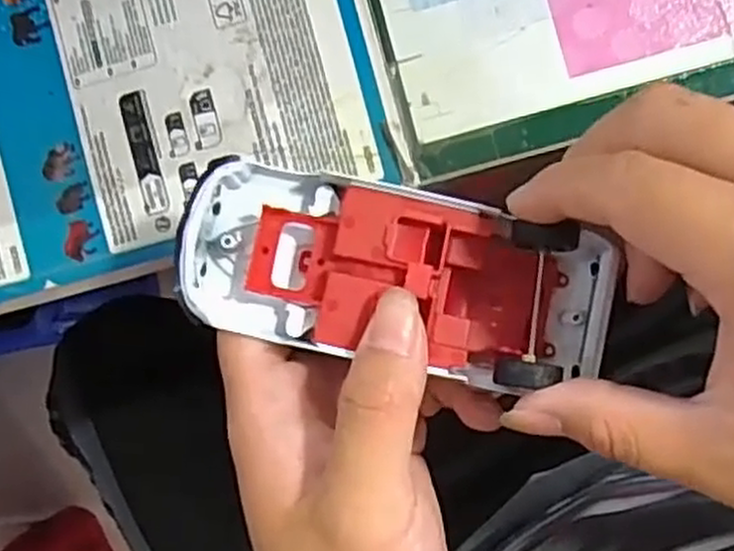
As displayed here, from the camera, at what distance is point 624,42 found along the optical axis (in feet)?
0.932

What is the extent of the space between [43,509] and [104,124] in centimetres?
91.2

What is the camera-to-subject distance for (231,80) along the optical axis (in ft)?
0.984

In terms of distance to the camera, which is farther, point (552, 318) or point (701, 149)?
point (552, 318)

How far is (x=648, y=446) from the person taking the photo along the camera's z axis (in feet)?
0.655

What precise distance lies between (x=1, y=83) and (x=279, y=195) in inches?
5.47

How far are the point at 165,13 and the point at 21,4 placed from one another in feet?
0.193

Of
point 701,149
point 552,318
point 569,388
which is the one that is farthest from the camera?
point 552,318

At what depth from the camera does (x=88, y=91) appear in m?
0.305

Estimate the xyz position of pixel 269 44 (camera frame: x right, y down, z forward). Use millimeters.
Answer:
(-37, -88, 299)

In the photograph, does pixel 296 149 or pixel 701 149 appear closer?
pixel 701 149

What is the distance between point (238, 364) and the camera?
23.9 cm

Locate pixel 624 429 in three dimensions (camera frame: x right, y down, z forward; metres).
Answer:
(0.068, 0.041, 0.203)

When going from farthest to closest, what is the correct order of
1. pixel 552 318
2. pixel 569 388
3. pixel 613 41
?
pixel 613 41, pixel 552 318, pixel 569 388

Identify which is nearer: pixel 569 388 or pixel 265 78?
pixel 569 388

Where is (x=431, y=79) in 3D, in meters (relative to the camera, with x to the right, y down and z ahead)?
(0.024, -0.074, 0.292)

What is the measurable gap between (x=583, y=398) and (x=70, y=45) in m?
0.235

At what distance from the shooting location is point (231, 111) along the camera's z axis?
300 millimetres

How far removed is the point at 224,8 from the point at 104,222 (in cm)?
9.4

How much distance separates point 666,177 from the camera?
183mm

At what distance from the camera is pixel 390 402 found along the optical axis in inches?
8.18

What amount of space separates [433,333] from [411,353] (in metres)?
0.020

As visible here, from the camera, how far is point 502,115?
0.290 meters
